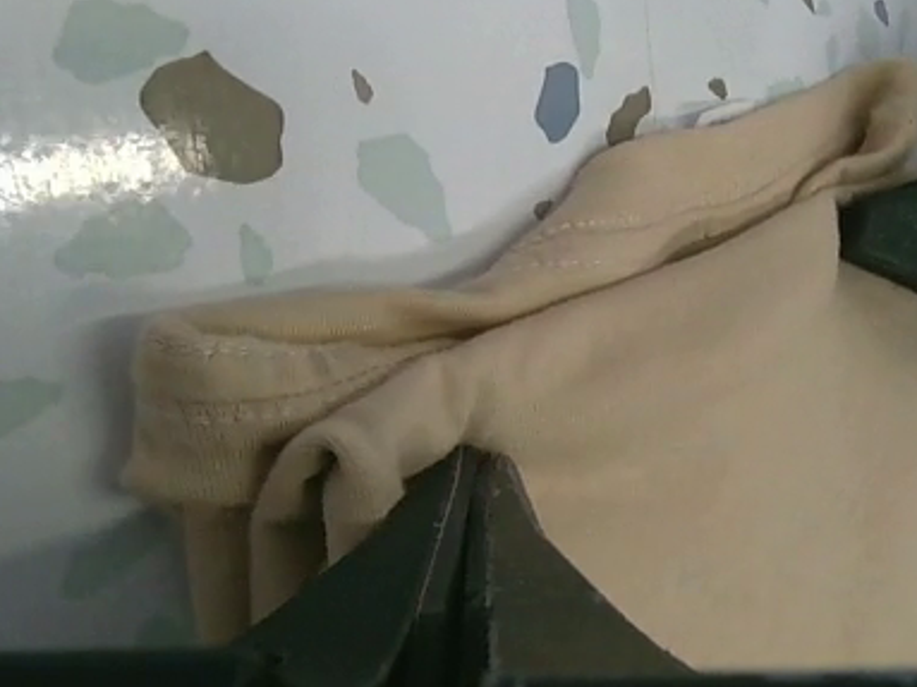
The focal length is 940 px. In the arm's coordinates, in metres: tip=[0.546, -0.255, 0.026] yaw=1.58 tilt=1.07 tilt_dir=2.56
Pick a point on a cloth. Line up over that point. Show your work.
Cloth: pixel (731, 415)
Going straight down, the gripper lands at: (427, 459)
Offset right in the picture ≈ 0.078 m
Offset up in the picture ≈ 0.001 m
Picture right, in the arm's axes = (cos(yaw), sin(yaw)) = (cos(1.58), sin(1.58)) = (-0.009, 1.000)
Picture up, in the arm's axes = (-sin(yaw), cos(yaw)) = (-1.000, -0.009)
Move = offset right · picture right + offset up · picture up = 0.078 · (-0.009, 1.000) + 0.001 · (-1.000, -0.009) = (-0.002, 0.078) m
Target = tip + move = (0.546, -0.255) + (-0.002, 0.078) = (0.544, -0.177) m
Length of the move = √((-0.002)² + 0.078²) = 0.078 m
Lined up already (within 0.02 m)? 0.078 ≥ 0.02, so no
